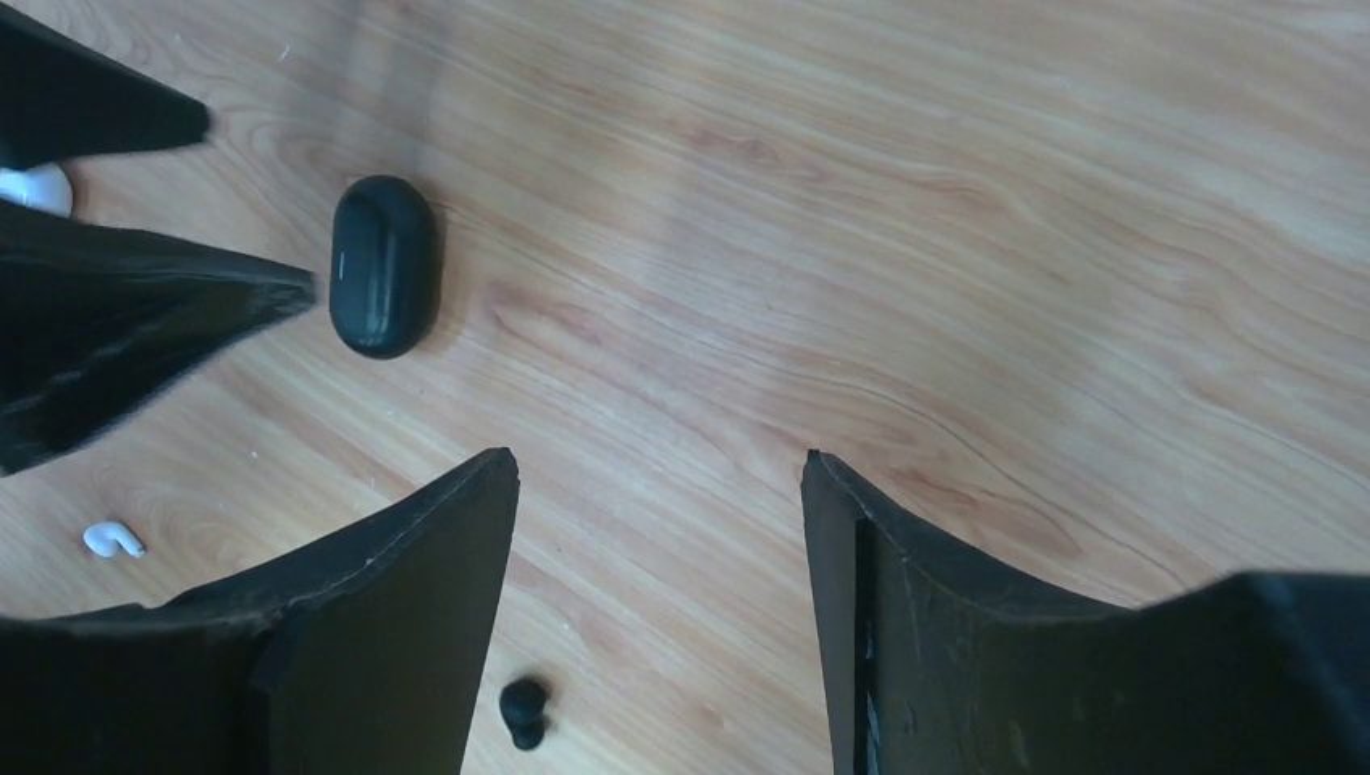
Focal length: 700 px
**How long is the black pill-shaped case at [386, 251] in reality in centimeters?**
6.4

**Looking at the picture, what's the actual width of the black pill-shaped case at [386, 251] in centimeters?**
3.8

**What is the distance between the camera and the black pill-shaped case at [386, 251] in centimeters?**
24.4

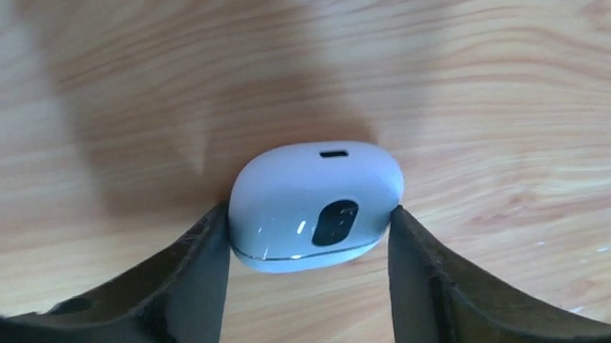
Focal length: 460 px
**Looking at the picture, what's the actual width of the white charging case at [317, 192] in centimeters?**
5.2

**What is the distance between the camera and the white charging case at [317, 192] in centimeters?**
13.2

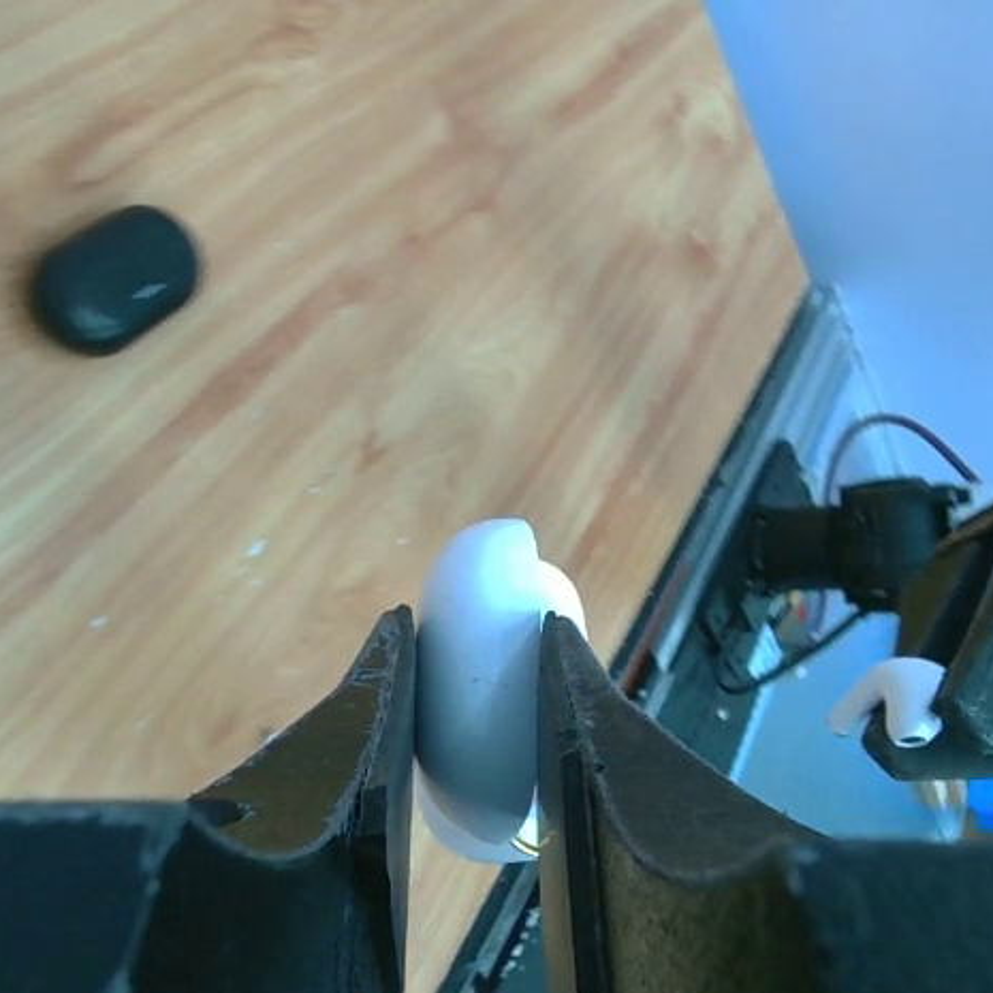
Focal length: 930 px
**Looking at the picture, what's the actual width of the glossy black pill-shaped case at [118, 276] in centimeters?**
3.9

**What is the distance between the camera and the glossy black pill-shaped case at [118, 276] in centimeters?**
30.9

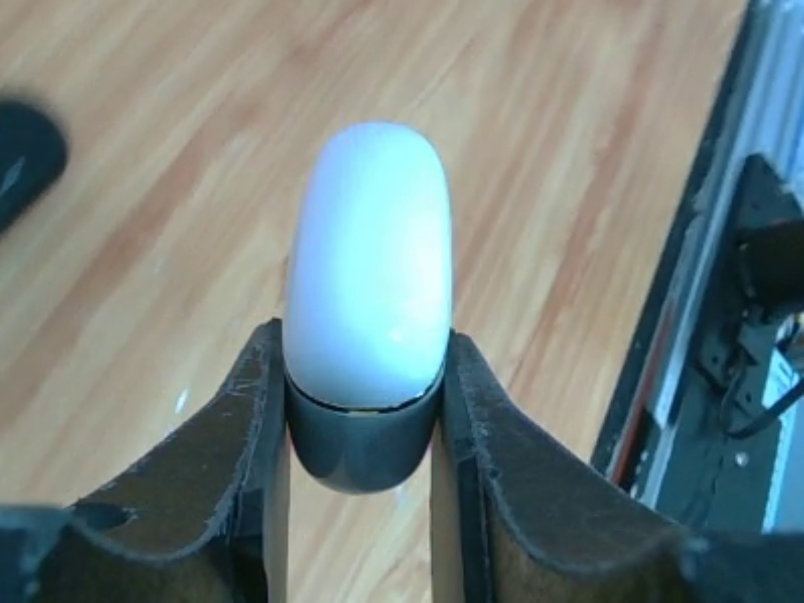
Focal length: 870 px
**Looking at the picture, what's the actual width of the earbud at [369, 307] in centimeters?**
2.2

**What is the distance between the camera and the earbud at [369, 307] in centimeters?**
11.1

